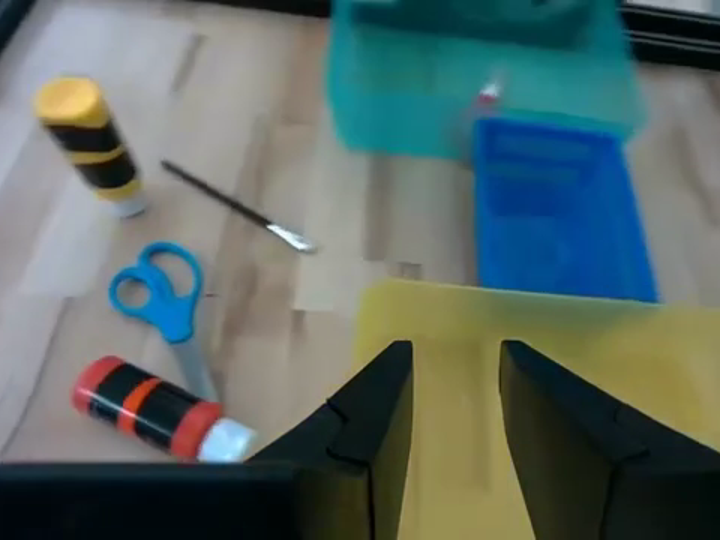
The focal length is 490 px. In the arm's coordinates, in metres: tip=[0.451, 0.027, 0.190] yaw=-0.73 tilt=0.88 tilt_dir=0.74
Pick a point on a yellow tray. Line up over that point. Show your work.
Yellow tray: pixel (686, 360)
Spot straight below the gripper: (389, 481)
Error right in the picture ≈ 0.207 m
Error up in the picture ≈ 0.082 m
Picture right, in the arm's axes = (cos(yaw), sin(yaw)) = (cos(-0.73), sin(-0.73)) = (0.745, -0.667)
Picture up, in the arm's axes = (-sin(yaw), cos(yaw)) = (0.667, 0.745)
Move = error right * picture right + error up * picture up = 0.207 * (0.745, -0.667) + 0.082 * (0.667, 0.745) = (0.209, -0.077) m
Target = tip + move = (0.451, 0.027) + (0.209, -0.077) = (0.660, -0.050) m
Length of the move = sqrt(0.209^2 + (-0.077)^2) = 0.223 m
Lined up before the move (within 0.02 m)? 0.223 >= 0.02, so no
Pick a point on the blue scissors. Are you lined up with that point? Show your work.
Blue scissors: pixel (165, 312)
Spot straight below the gripper: (389, 481)
Error right in the picture ≈ -0.148 m
Error up in the picture ≈ 0.096 m
Picture right, in the arm's axes = (cos(yaw), sin(yaw)) = (cos(-0.73), sin(-0.73)) = (0.745, -0.667)
Picture up, in the arm's axes = (-sin(yaw), cos(yaw)) = (0.667, 0.745)
Move = error right * picture right + error up * picture up = -0.148 * (0.745, -0.667) + 0.096 * (0.667, 0.745) = (-0.046, 0.170) m
Target = tip + move = (0.451, 0.027) + (-0.046, 0.170) = (0.405, 0.197) m
Length of the move = sqrt((-0.046)^2 + 0.170^2) = 0.176 m
Lined up (within 0.02 m)? 0.176 >= 0.02, so no
